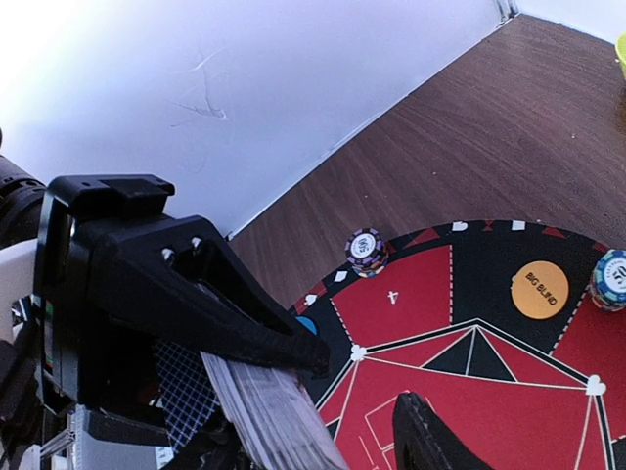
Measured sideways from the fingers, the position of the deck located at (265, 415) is 1.5 centimeters to the left.
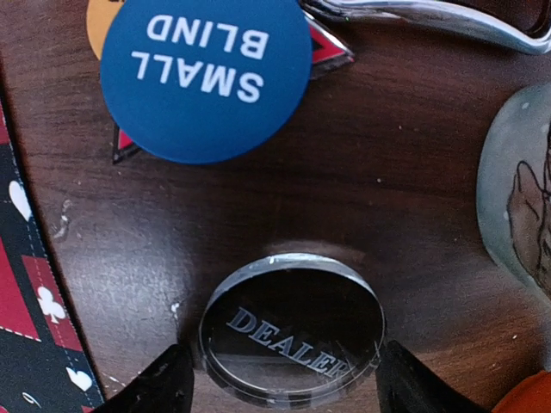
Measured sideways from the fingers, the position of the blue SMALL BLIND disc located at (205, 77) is 1.7 centimeters to the left.
